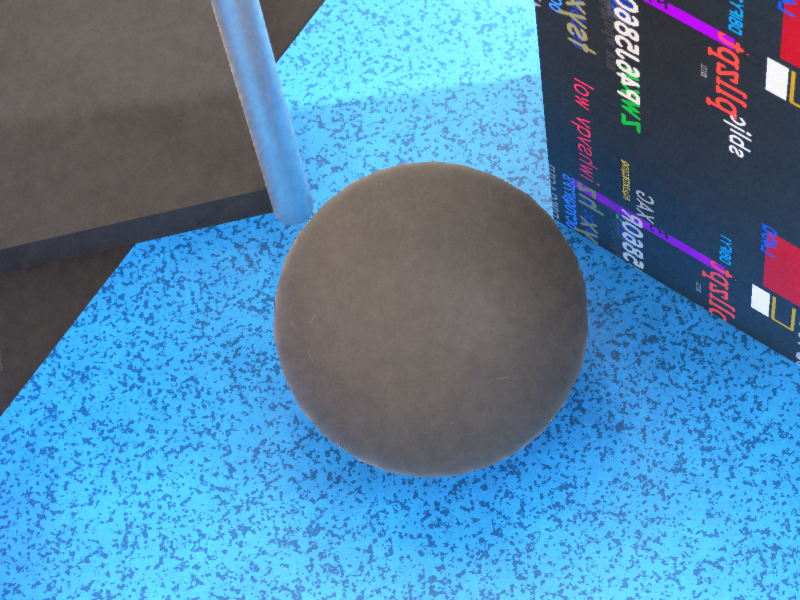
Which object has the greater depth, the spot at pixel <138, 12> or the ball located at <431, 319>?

spot at pixel <138, 12>

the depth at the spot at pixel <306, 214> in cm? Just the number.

54.6

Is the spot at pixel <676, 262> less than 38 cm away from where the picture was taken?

No

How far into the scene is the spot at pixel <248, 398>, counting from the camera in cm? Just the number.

52.8

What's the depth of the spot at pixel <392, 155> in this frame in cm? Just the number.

55.4

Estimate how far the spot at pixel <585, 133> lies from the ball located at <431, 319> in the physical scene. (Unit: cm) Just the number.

6.2

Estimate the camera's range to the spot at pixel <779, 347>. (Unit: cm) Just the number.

51.6

